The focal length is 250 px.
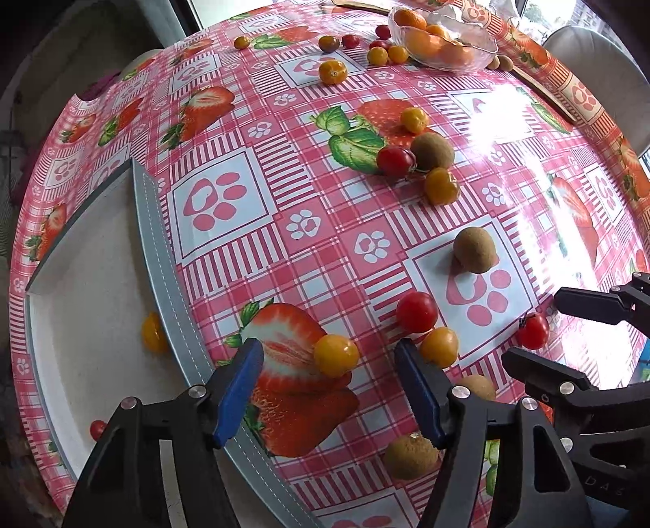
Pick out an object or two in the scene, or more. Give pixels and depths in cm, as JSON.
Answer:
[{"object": "yellow tomato", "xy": [336, 354], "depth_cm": 10.8}, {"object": "grey tray", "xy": [162, 260], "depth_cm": 11.8}]

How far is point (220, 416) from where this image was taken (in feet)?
0.218

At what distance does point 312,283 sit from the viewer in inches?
5.18

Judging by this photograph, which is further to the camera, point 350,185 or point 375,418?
point 350,185

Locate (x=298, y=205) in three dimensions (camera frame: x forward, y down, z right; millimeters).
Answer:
(143, -42, -17)

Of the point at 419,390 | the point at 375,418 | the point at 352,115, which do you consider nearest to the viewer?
the point at 419,390

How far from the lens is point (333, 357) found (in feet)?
0.354

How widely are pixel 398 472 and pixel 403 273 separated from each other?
102 millimetres

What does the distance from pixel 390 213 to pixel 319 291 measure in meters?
0.060

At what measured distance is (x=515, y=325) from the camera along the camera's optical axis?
11.7 cm

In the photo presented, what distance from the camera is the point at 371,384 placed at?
0.117 metres

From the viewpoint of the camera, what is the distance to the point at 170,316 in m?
0.101

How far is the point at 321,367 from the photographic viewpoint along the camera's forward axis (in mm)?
111

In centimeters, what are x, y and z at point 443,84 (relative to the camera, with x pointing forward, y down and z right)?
(16.7, -18.4, 11.1)

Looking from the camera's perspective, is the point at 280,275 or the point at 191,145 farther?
the point at 191,145

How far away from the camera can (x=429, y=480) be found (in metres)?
0.100

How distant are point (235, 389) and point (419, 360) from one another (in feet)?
0.238

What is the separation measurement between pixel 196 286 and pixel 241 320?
0.122 feet
